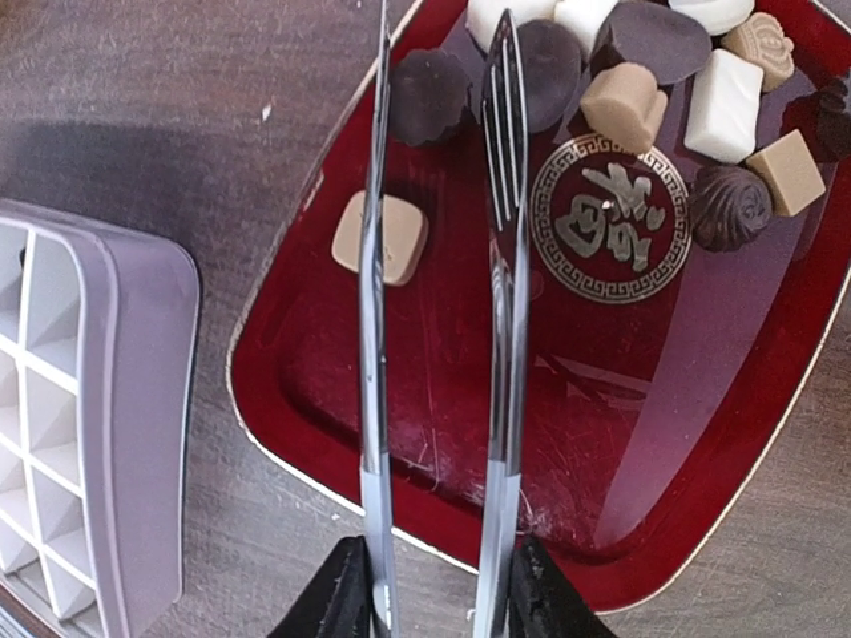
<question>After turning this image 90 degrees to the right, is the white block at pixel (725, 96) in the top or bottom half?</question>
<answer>Bottom</answer>
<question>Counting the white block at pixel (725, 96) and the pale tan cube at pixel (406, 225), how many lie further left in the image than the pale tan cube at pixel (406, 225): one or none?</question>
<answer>None</answer>
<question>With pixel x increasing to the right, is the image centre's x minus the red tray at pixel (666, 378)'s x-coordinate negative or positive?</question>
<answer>Negative</answer>
